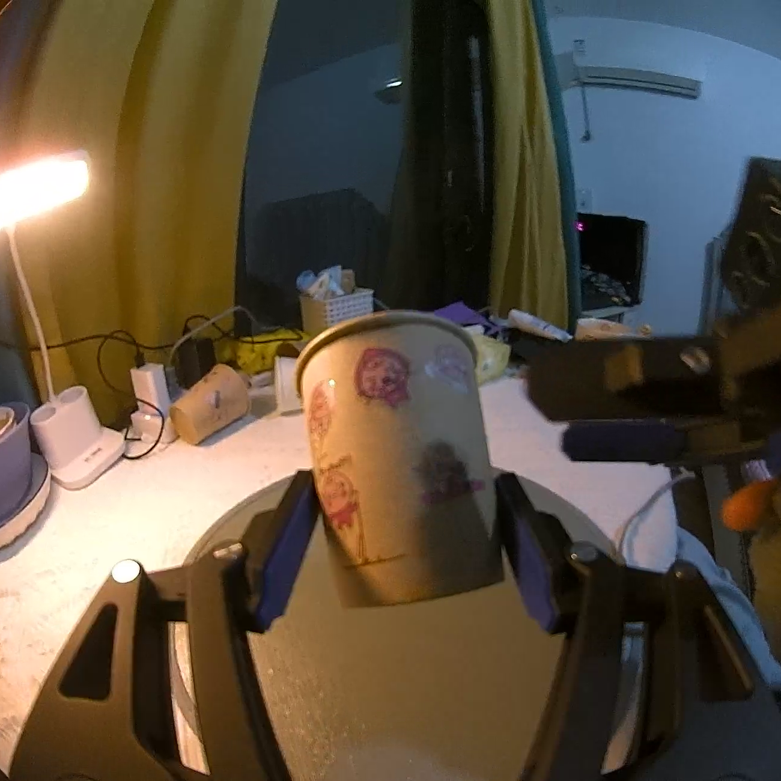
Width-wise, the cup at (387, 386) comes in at 5.1cm.
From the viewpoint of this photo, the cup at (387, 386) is 10.5cm away.
